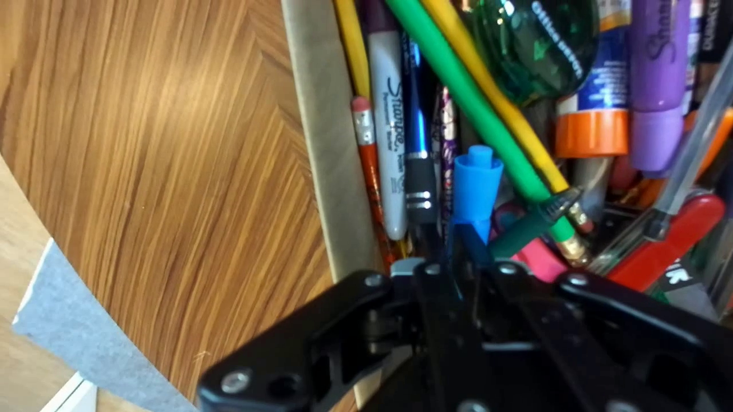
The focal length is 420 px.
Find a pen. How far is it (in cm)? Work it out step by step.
Pixel: (382, 39)
Opposite edges: (374, 120), (403, 118)
Apparent size = √((403 - 374)² + (120 - 118)²) = 29 px
Actual size ≈ 1.2 cm
Depth = focal length · actual size / apparent size = 420 · 1.2 / 29 = 17.4 cm
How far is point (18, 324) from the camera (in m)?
1.040
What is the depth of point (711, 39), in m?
0.150
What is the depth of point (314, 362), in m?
0.095
